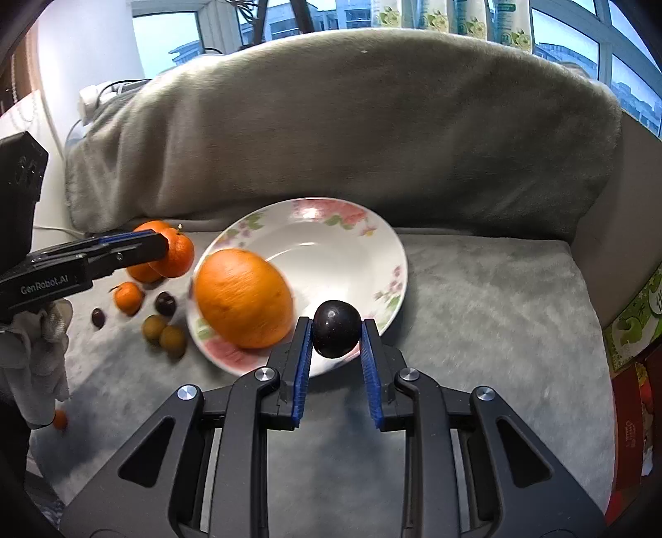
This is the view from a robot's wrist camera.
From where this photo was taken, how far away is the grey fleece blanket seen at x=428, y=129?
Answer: Along the camera's viewing axis, the grey fleece blanket seen at x=428, y=129 is 17.6 centimetres out.
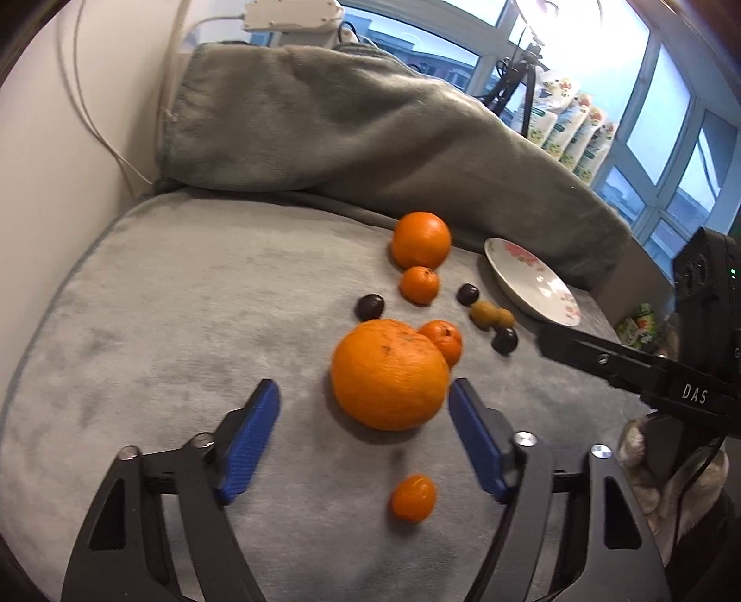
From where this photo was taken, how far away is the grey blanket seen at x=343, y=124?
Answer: Along the camera's viewing axis, the grey blanket seen at x=343, y=124 is 26.5 centimetres out.
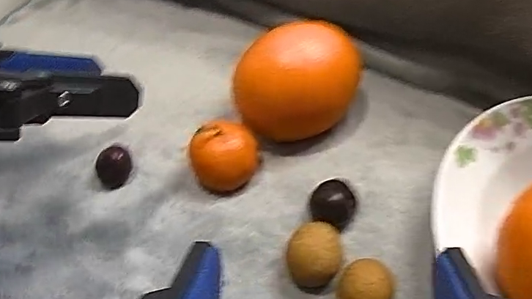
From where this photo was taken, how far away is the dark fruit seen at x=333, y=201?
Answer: Along the camera's viewing axis, the dark fruit seen at x=333, y=201 is 21.0 centimetres out.
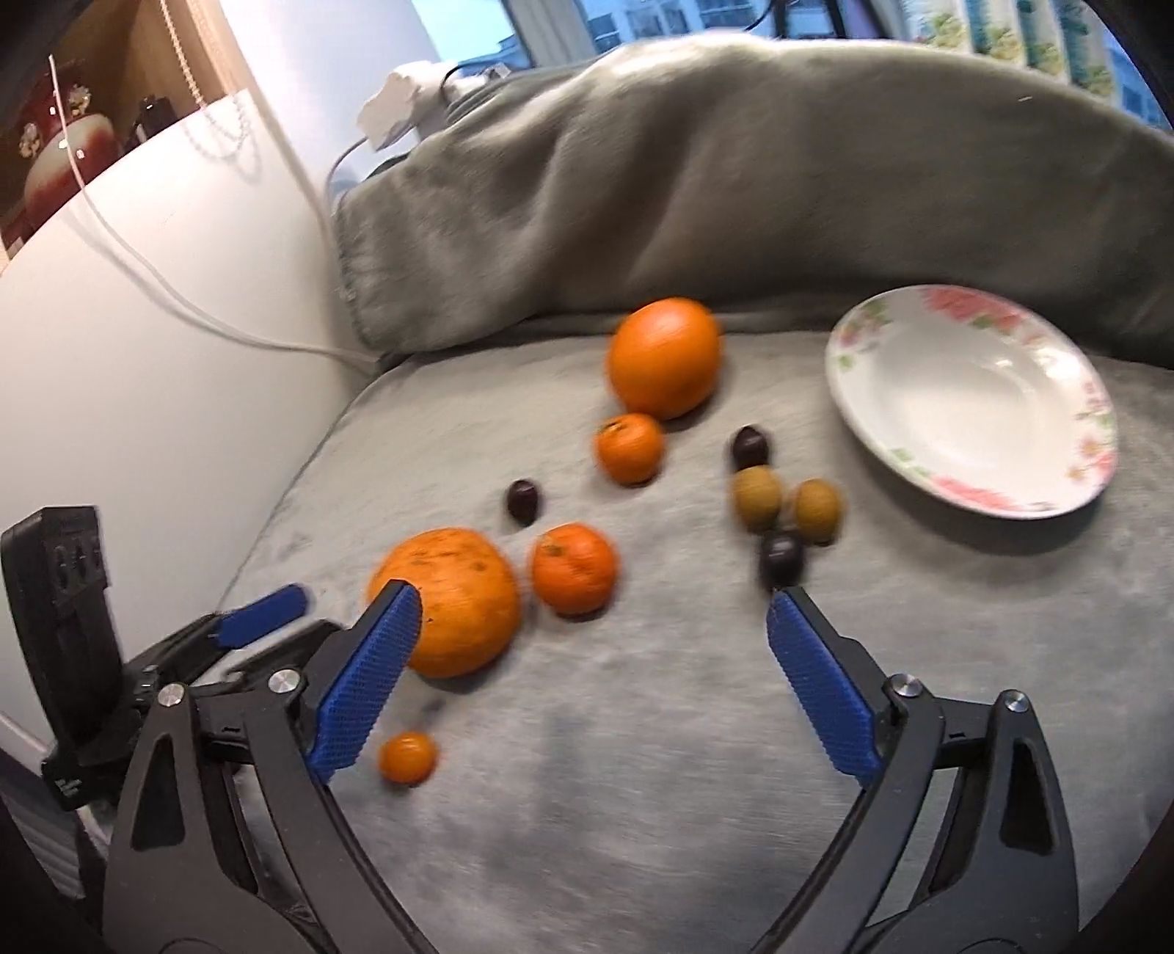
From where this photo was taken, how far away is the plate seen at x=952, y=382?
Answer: Along the camera's viewing axis, the plate seen at x=952, y=382 is 19.7 centimetres out.
